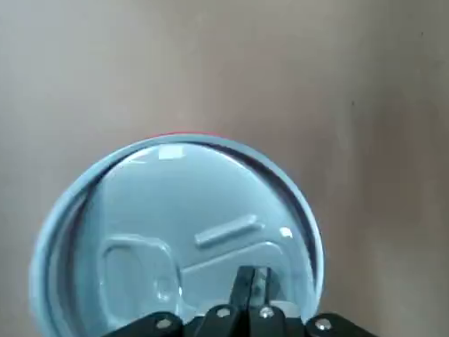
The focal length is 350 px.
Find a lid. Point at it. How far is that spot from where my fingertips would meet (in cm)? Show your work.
Where the fingertips would meet: pixel (255, 285), depth ≈ 15.6 cm
Lid: pixel (157, 237), depth ≈ 18.5 cm
Forward = object depth − fingertip depth = 18.5 − 15.6 = 2.9 cm
Right of the fingertips ≈ -5.5 cm
Down from the fingertips ≈ -1.6 cm
Distance = √(forward² + right² + down²) = √(2.9² + (-5.5)² + (-1.6)²) = 6.4 cm
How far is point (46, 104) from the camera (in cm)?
37.6
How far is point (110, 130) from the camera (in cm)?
39.0
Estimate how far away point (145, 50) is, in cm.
40.3
